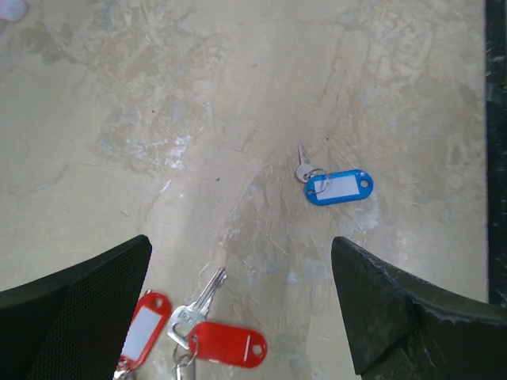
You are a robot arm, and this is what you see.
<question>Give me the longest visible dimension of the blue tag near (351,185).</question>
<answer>~4.9cm</answer>
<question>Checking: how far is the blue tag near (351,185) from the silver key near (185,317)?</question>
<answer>~14.3cm</answer>
